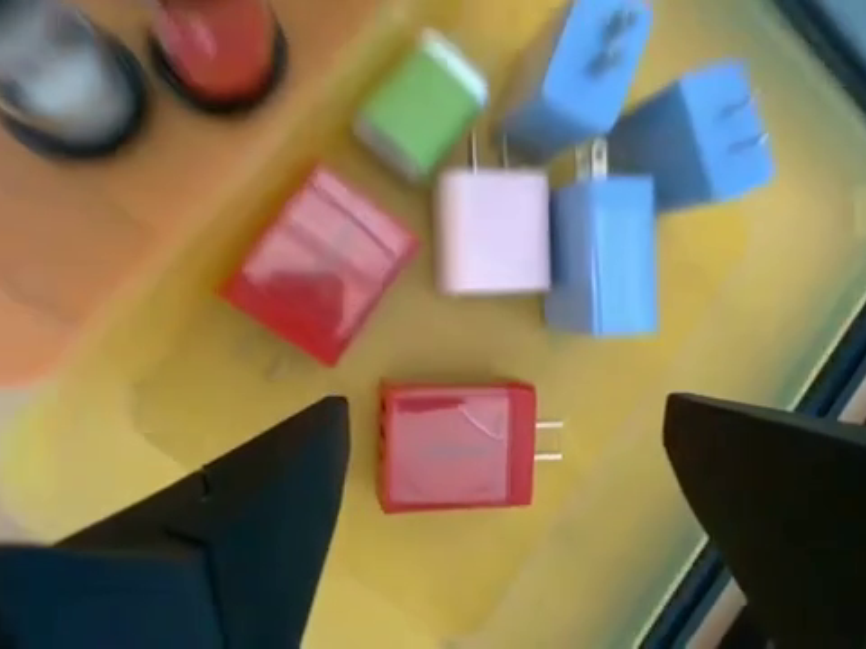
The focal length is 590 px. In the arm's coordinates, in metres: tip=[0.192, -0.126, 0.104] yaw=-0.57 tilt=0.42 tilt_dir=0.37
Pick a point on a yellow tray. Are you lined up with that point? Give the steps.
Yellow tray: at (823, 235)
Where the gripper would land: (404, 362)
Error right in the image ≈ 0.206 m
Error up in the image ≈ 0.057 m
Image right, in the arm's axes = (cos(yaw), sin(yaw)) = (cos(-0.57), sin(-0.57)) = (0.842, -0.540)
Image up, in the arm's axes = (-sin(yaw), cos(yaw)) = (0.540, 0.842)
Move = error right × image right + error up × image up = 0.206 × (0.842, -0.540) + 0.057 × (0.540, 0.842) = (0.204, -0.063) m
Target = tip + move = (0.192, -0.126) + (0.204, -0.063) = (0.396, -0.189) m
Length of the move = √(0.204² + (-0.063)²) = 0.214 m
Lined up (within 0.02 m)? 0.214 ≥ 0.02, so no
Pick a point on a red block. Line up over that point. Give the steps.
Red block: at (453, 444)
Where the gripper would land: (404, 362)
Error right in the image ≈ 0.014 m
Error up in the image ≈ -0.027 m
Image right, in the arm's axes = (cos(yaw), sin(yaw)) = (cos(-0.57), sin(-0.57)) = (0.842, -0.540)
Image up, in the arm's axes = (-sin(yaw), cos(yaw)) = (0.540, 0.842)
Move = error right × image right + error up × image up = 0.014 × (0.842, -0.540) + (-0.027) × (0.540, 0.842) = (-0.003, -0.030) m
Target = tip + move = (0.192, -0.126) + (-0.003, -0.030) = (0.189, -0.156) m
Length of the move = √((-0.003)² + (-0.030)²) = 0.030 m
Lined up before moving (within 0.02 m)? 0.030 ≥ 0.02, so no
